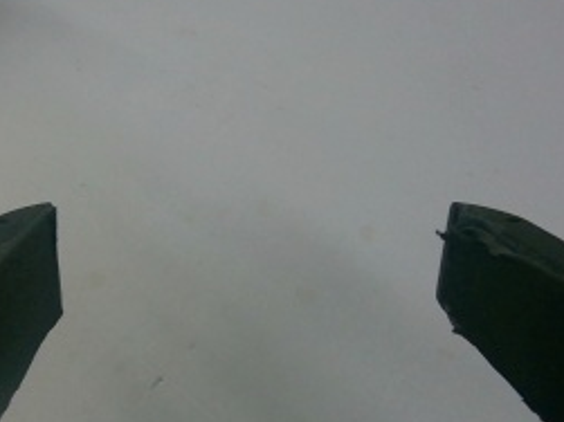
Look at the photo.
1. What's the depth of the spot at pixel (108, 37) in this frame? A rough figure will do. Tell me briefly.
The spot at pixel (108, 37) sits about 0.26 m away.
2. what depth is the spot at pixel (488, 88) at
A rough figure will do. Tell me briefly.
That's 0.28 m.
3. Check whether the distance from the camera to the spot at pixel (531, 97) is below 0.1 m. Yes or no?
no
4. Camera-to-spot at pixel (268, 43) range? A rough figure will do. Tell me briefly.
That's 0.28 m.
